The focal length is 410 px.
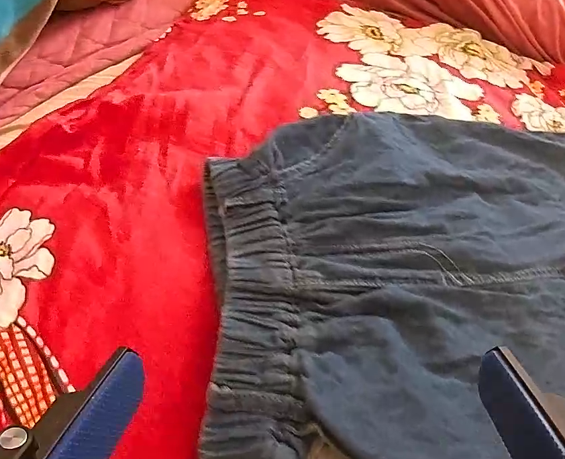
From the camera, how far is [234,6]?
21.35 inches

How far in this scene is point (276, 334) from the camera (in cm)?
18.5

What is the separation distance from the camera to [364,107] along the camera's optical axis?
1.241 ft

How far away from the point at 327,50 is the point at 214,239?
31.4 cm

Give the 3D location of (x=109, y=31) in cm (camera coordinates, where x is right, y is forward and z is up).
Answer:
(-22.6, 45.8, 25.6)

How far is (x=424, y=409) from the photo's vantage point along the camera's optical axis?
16.1 cm

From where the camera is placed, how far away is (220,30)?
0.486 m

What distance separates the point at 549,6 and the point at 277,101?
0.498 m

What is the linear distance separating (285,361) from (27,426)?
0.133 metres

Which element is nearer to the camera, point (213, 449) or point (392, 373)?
point (213, 449)

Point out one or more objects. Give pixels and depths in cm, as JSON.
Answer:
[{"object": "red floral blanket", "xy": [122, 188], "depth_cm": 27.7}]

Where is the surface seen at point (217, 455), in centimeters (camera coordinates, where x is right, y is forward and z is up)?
(-2.8, 15.0, -9.2)

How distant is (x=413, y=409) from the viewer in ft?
0.526

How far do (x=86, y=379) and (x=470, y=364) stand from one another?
0.641ft

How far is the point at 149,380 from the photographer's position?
184mm

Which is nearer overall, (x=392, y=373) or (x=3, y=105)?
(x=392, y=373)

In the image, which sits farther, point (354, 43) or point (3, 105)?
point (354, 43)

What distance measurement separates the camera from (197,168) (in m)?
0.300
